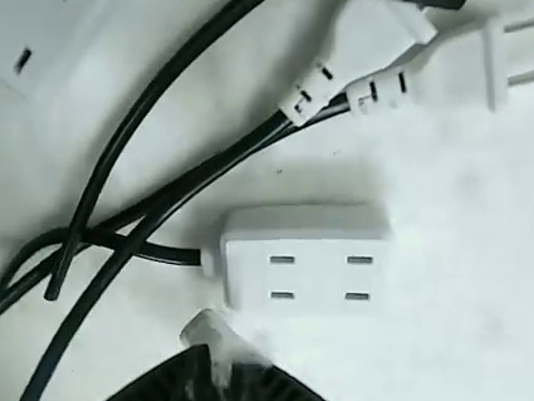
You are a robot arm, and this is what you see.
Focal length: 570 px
Measured along its longest side, the white outlet block at <304, 257> is about 4.8cm.
The span of the white outlet block at <304, 257> from edge to edge is 3.3cm.
